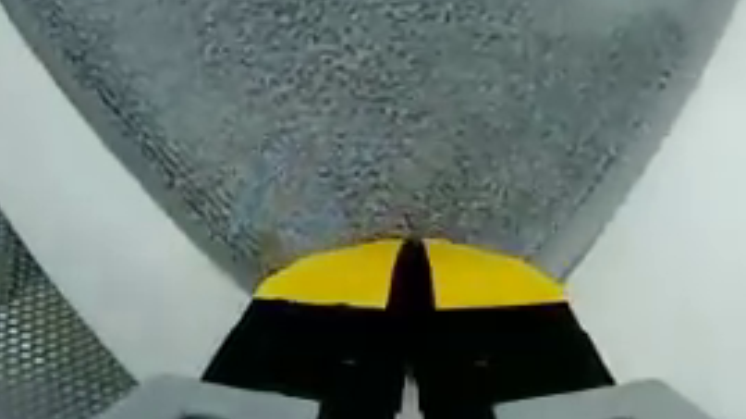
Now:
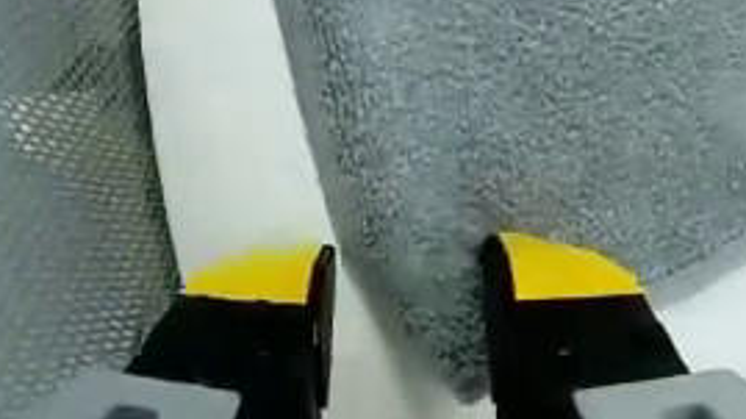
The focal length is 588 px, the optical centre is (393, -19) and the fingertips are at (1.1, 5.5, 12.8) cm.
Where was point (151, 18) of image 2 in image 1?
[14, 206]
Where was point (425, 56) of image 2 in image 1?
[253, 127]
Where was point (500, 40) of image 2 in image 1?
[312, 72]
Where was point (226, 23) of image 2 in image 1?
[74, 191]
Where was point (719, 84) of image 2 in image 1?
out of view
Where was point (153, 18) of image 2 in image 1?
[17, 206]
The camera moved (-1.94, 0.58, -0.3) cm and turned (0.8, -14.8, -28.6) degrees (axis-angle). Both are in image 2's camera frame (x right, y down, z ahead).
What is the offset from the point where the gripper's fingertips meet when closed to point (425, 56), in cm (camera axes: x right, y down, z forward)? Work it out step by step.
Match in image 1: (253, 127)
Lens distortion: too large to triangulate
Estimated depth: about 14.1 cm
Right of the camera = (x - centre x) * depth / focal length = (425 - 393) * 14.1 / 588 = 0.8 cm
Down from the camera = (y - centre y) * depth / focal length = (56 - (-19)) * 14.1 / 588 = 1.8 cm
From the fingertips = (right, down, depth) - fingertips = (0.8, 1.8, 14.1) - (1.1, 5.5, 12.8) = (-0.3, -3.7, 1.3) cm
Between the fingers? no
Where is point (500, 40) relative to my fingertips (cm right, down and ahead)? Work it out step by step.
Match in image 1: (312, 72)
Lens distortion: small
Without the rotation = (312, 72) rotated by (-0.8, 14.8, 28.6) degrees = (423, 67)
Disparity in x = 423 - 500 = -77 px
Pixels from centre = 423 - 393 = 30 px
Depth = (focal length * move right - pixels from centre * move ahead) / disparity = (588 * (-1.94) - 30 * (-0.3)) / (-77) = (-1140.72 - (-9)) / (-77) = -1131.72 / (-77) = 14.7 cm
Right of the camera = (x - centre x) * depth / focal length = (500 - 393) * 14.7 / 588 = 2.7 cm
Down from the camera = (y - centre y) * depth / focal length = (40 - (-19)) * 14.7 / 588 = 1.5 cm
From the fingertips = (right, down, depth) - fingertips = (2.7, 1.5, 14.7) - (1.1, 5.5, 12.8) = (1.6, -4.0, 1.9) cm
Between the fingers? no
